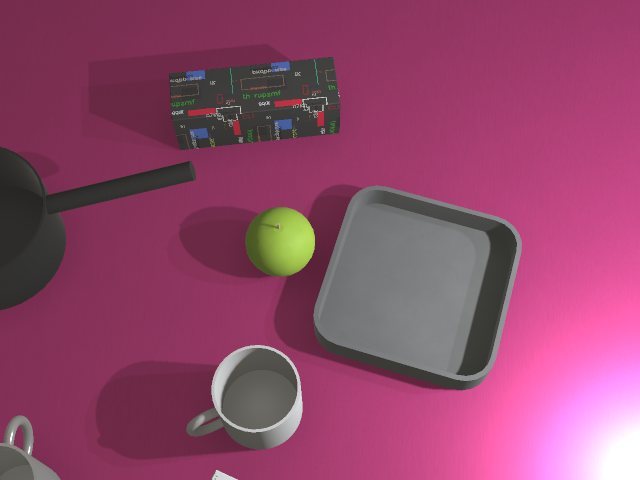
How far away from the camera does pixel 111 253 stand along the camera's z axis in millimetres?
1065

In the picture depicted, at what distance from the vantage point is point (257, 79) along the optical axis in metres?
1.082

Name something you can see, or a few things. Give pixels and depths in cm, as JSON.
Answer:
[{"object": "tray", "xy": [418, 287], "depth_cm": 104.1}]

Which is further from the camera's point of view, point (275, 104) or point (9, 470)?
point (275, 104)

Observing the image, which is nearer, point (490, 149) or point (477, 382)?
point (477, 382)

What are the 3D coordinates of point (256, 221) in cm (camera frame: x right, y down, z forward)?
(-7.2, -2.1, 101.0)

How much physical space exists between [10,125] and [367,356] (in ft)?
1.790

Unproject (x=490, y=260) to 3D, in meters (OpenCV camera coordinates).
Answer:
(0.200, 0.024, 1.055)

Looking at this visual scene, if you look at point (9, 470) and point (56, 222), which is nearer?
point (9, 470)

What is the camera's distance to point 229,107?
41.96 inches

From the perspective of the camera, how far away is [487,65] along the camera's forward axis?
1173 mm

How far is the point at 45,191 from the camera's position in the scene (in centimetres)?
99.7

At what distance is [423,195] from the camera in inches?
43.08

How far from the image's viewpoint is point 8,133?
113.4cm

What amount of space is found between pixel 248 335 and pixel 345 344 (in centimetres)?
11.8

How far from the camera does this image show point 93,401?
990mm

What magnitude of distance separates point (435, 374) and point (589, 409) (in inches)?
6.97

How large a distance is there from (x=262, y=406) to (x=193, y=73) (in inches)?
16.06
